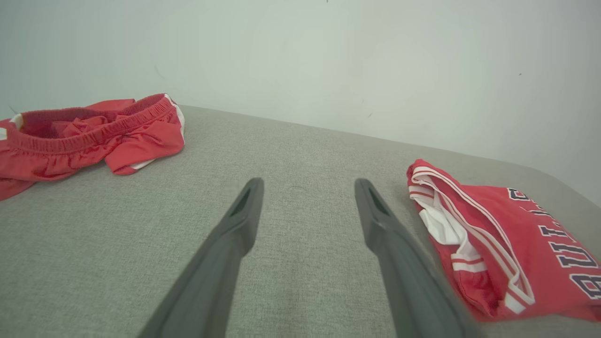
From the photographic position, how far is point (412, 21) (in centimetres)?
53.2

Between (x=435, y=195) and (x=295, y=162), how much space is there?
0.180 meters

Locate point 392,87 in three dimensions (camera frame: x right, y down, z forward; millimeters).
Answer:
(252, -250, 615)

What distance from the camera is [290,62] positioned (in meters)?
0.579

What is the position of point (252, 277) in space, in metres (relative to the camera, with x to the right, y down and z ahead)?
(-0.040, 0.083, 0.188)

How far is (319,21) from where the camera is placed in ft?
1.747

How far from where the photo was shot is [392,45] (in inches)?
22.04

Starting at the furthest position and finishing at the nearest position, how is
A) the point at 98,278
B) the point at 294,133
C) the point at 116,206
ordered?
the point at 294,133, the point at 116,206, the point at 98,278

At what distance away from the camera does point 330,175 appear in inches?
12.19

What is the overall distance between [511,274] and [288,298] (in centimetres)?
18.8

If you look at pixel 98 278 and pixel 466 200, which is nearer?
pixel 98 278

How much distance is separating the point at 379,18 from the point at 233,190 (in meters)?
0.550

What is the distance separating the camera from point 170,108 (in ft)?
0.994

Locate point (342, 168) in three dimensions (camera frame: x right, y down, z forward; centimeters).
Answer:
(6.2, -1.5, 33.2)

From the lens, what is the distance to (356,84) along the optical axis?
61.0cm

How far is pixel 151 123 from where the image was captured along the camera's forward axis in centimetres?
28.1

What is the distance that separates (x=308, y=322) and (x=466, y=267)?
156 millimetres

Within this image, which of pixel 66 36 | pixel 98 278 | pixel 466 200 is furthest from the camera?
pixel 66 36

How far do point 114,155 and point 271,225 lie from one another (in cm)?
20.0

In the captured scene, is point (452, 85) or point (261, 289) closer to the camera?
point (261, 289)

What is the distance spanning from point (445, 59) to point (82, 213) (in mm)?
778

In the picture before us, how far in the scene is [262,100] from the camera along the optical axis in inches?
24.75

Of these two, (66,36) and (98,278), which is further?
(66,36)
